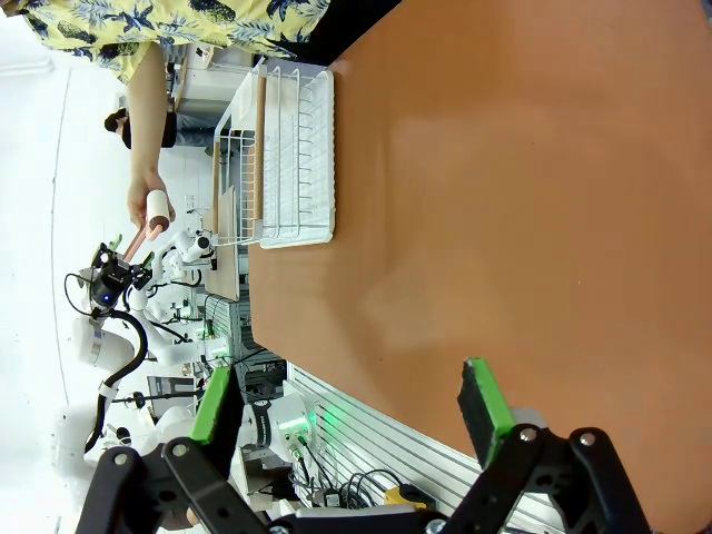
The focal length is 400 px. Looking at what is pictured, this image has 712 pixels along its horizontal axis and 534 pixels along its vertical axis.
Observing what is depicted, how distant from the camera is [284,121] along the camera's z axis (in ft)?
2.780

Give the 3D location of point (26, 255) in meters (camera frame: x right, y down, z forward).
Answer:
(-2.735, -0.162, 2.528)

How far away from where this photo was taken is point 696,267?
212 millimetres

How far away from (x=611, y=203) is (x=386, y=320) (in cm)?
37.5

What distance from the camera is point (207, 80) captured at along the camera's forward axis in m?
2.698

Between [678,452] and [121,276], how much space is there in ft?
3.331

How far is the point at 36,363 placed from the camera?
100.05 inches

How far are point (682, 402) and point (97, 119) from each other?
3873 mm

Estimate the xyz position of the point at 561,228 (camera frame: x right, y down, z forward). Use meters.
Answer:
(0.181, -0.041, 0.324)

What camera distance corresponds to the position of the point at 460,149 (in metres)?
0.439

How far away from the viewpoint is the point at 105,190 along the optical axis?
285.0 centimetres

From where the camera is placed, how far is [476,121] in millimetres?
411

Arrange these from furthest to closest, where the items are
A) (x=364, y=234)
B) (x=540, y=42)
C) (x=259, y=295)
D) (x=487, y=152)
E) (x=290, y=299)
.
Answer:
(x=259, y=295) → (x=290, y=299) → (x=364, y=234) → (x=487, y=152) → (x=540, y=42)

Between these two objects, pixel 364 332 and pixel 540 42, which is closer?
pixel 540 42

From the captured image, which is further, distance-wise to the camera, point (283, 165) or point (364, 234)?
point (283, 165)

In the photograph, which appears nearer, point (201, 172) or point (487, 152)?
point (487, 152)

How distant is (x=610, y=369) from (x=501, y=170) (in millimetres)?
221

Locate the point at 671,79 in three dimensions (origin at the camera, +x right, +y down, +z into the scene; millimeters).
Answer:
(238, -148, 211)

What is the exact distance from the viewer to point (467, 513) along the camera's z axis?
84 millimetres

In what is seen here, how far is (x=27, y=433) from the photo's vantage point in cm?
245.3

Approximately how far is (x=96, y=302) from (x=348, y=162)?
0.658m

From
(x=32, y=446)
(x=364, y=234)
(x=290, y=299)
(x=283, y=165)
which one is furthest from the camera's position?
(x=32, y=446)

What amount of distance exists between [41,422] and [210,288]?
2184 mm
